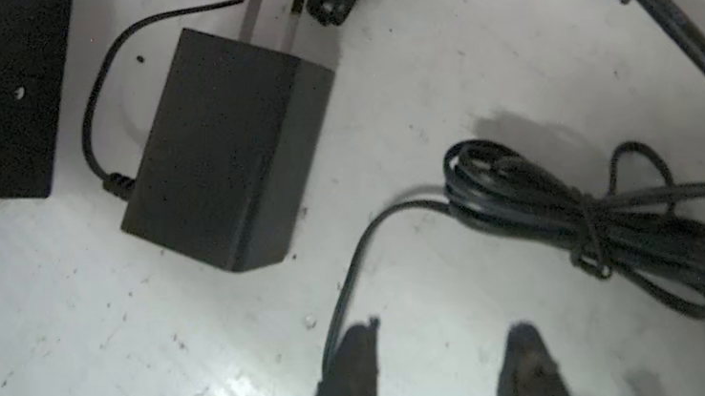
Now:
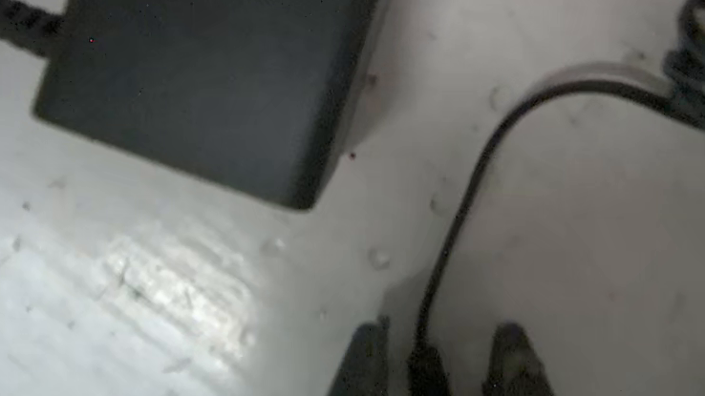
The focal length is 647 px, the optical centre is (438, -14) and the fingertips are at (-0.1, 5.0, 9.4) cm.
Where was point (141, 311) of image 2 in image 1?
[184, 357]
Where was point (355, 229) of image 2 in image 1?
[296, 302]
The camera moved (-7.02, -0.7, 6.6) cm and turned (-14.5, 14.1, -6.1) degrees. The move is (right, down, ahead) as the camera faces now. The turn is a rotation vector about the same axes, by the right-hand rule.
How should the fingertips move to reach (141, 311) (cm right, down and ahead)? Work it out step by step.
Match in image 1: (184, 357)
Lens distortion: small
Without the rotation = (184, 357) rotated by (14.5, -14.1, 6.1) degrees = (-16, 161)
Shift in x = -16 - 141 = -157 px
Pixels from centre = -16 - 438 = -454 px
Depth = (focal length * move right - pixels from centre * move ahead) / shift = (647 * (-7.02) - (-454) * 6.6) / (-157) = (-4541.94 - (-2996.4)) / (-157) = -1545.54 / (-157) = 9.8 cm
Right of the camera ≈ -4.5 cm
Down from the camera ≈ 4.6 cm
Offset = (right, down, depth) - fingertips = (-4.5, 4.6, 9.8) - (-0.1, 5.0, 9.4) = (-4.4, -0.4, 0.4) cm
Between the fingers? maybe
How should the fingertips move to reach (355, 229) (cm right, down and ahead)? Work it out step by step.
Match in image 1: (296, 302)
Lens distortion: small
Without the rotation = (296, 302) rotated by (14.5, -14.1, 6.1) degrees = (110, 112)
Shift in x = 110 - 355 = -245 px
Pixels from centre = 110 - 438 = -328 px
Depth = (focal length * move right - pixels from centre * move ahead) / shift = (647 * (-7.02) - (-328) * 6.6) / (-245) = (-4541.94 - (-2164.8)) / (-245) = -2377.14 / (-245) = 9.7 cm
Right of the camera ≈ -1.2 cm
Down from the camera ≈ 3.4 cm
Offset = (right, down, depth) - fingertips = (-1.2, 3.4, 9.7) - (-0.1, 5.0, 9.4) = (-1.1, -1.6, 0.3) cm
Between the fingers? maybe
